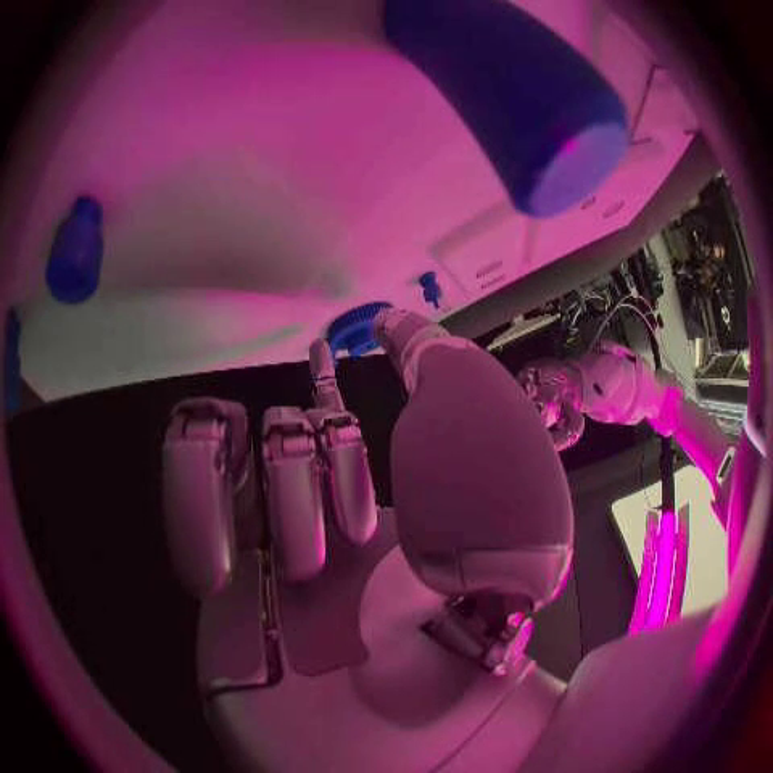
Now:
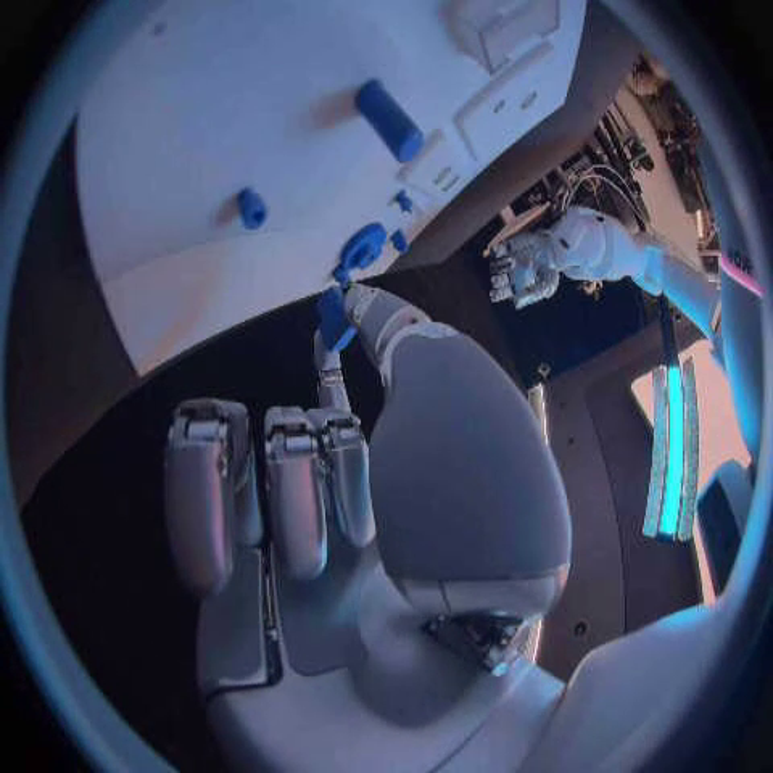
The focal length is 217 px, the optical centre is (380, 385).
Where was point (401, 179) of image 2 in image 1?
[436, 254]
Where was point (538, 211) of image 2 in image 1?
[545, 321]
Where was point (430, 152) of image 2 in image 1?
[486, 233]
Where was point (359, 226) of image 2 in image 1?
[361, 301]
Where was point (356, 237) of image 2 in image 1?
[355, 313]
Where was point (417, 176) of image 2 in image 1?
[458, 258]
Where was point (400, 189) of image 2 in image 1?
[430, 268]
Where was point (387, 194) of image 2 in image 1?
[411, 267]
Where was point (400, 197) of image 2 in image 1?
[426, 280]
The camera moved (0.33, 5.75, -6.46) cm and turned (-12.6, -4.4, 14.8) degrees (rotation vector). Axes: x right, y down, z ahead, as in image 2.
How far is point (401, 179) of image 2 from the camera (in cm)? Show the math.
Match in image 1: (436, 254)
Lens distortion: too large to triangulate
Depth ≈ 17.0 cm
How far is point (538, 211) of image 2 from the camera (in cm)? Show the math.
Match in image 1: (545, 321)
Lens distortion: too large to triangulate
Depth ≈ 105.2 cm
